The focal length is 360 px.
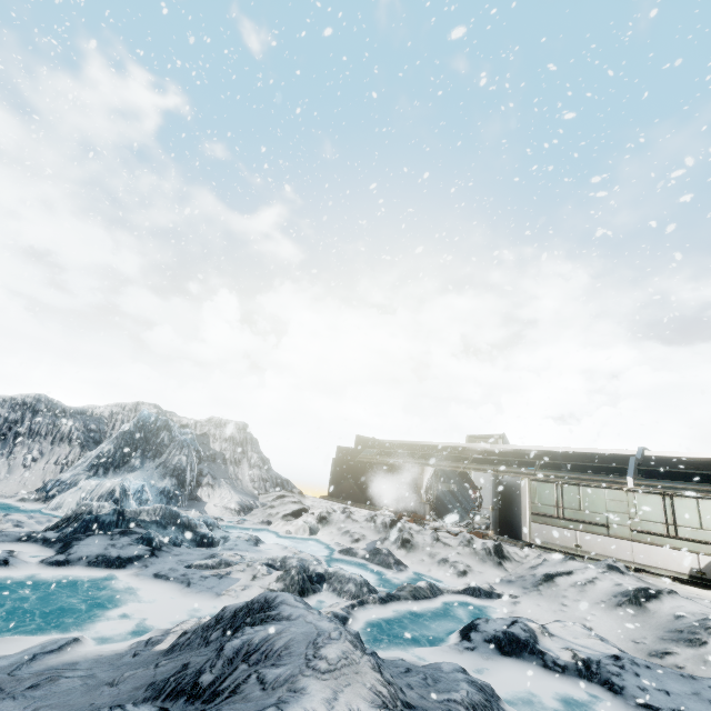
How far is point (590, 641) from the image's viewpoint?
8312 millimetres

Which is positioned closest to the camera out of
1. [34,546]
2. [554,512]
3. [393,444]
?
[34,546]

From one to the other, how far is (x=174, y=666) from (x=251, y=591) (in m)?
4.84

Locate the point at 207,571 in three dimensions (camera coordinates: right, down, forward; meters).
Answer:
(-3.94, 5.75, 9.45)

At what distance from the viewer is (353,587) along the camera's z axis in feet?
31.2

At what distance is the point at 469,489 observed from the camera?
1136 inches

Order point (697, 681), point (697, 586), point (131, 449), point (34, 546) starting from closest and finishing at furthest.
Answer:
point (697, 681) < point (34, 546) < point (697, 586) < point (131, 449)

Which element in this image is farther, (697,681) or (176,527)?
(176,527)

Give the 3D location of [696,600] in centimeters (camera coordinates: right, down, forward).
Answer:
(966, 695, 1009)

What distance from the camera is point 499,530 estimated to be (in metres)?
16.8

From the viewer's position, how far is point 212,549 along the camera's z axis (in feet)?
39.5

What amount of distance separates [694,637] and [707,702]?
85.1 inches

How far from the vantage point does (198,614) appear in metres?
7.61

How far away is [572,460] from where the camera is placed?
17266 millimetres

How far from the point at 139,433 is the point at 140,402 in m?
5.84

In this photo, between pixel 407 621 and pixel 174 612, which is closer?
pixel 174 612

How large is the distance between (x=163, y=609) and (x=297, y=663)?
5.95m

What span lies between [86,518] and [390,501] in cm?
1542

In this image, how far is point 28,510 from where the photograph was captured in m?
14.7

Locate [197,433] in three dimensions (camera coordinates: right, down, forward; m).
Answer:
(-11.91, 5.89, 26.73)

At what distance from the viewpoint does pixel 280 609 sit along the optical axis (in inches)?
182

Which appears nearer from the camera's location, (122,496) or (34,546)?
(34,546)

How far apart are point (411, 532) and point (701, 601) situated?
9.23 meters
